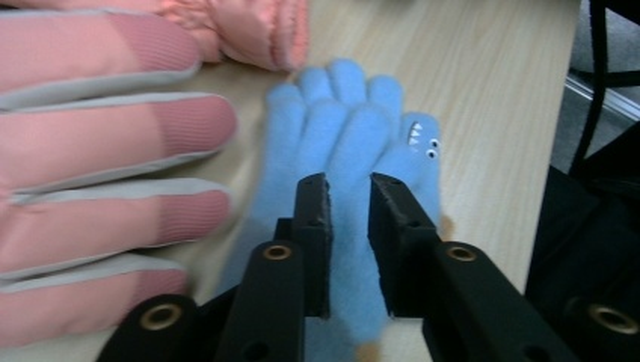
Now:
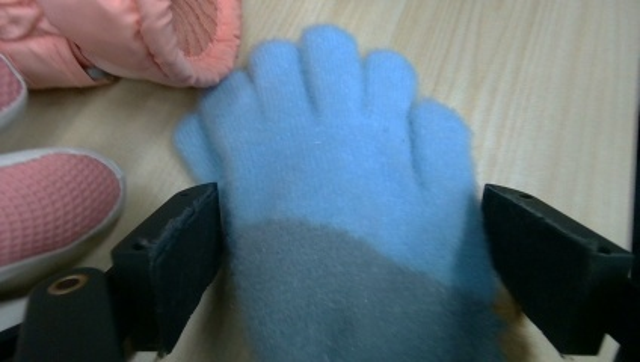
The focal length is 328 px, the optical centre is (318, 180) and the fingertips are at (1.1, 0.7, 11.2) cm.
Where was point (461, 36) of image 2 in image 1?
[447, 62]
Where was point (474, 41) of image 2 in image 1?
[456, 67]
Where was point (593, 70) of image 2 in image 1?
[532, 96]
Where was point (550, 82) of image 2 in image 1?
[503, 99]
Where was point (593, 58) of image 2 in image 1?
[532, 88]
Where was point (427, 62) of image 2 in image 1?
[424, 76]
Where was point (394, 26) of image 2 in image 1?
[404, 50]
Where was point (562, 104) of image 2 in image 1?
[509, 115]
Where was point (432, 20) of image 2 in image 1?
[430, 49]
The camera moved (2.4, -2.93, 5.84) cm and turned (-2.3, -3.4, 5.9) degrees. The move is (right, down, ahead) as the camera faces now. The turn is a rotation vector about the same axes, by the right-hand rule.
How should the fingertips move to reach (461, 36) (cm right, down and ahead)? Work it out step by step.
Same point in image 1: (447, 62)
Lens distortion: small
Without the rotation = (447, 62) rotated by (2.3, 3.4, -5.9) degrees = (458, 29)
Disparity in y = 29 - 36 = -7 px, too small to triangulate
Depth: about 13.8 cm
Right of the camera = (x - centre x) * depth / focal length = (461 - 318) * 13.8 / 328 = 6.0 cm
Down from the camera = (y - centre y) * depth / focal length = (36 - 180) * 13.8 / 328 = -6.1 cm
Offset = (right, down, depth) - fingertips = (6.0, -6.1, 13.8) - (1.1, 0.7, 11.2) = (4.9, -6.8, 2.6) cm
Between the fingers? no
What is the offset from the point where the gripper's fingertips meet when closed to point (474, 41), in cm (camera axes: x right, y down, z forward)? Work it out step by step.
Same point in image 1: (456, 67)
Lens distortion: small
Without the rotation = (456, 67) rotated by (2.3, 3.4, -5.9) degrees = (468, 34)
Disparity in y = 34 - 41 = -7 px, too small to triangulate
Depth: about 13.8 cm
Right of the camera = (x - centre x) * depth / focal length = (474 - 318) * 13.8 / 328 = 6.6 cm
Down from the camera = (y - centre y) * depth / focal length = (41 - 180) * 13.8 / 328 = -5.8 cm
Offset = (right, down, depth) - fingertips = (6.6, -5.8, 13.8) - (1.1, 0.7, 11.2) = (5.5, -6.5, 2.6) cm
Between the fingers? no
